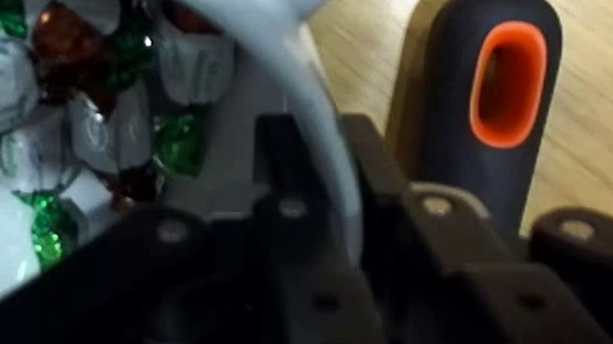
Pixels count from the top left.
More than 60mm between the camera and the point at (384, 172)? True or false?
true
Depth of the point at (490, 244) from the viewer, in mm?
126mm.
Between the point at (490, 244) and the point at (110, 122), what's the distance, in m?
I'd say 0.100m.
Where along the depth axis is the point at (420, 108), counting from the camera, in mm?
The camera is 270mm from the point at (420, 108).
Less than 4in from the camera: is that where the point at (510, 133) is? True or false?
false
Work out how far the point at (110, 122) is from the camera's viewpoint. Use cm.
Estimated at 19.4cm.
